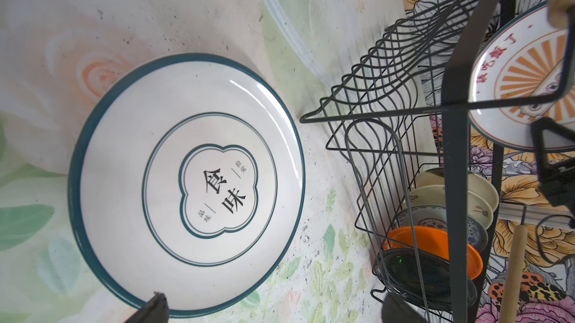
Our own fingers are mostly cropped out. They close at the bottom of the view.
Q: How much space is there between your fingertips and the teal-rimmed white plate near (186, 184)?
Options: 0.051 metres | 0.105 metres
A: 0.105 metres
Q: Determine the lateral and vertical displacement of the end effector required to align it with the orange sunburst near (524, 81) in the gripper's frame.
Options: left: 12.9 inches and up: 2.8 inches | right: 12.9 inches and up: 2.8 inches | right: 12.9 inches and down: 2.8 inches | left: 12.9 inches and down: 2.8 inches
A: right: 12.9 inches and up: 2.8 inches
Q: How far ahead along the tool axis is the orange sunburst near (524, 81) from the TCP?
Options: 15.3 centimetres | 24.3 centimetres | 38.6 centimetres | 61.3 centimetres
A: 24.3 centimetres
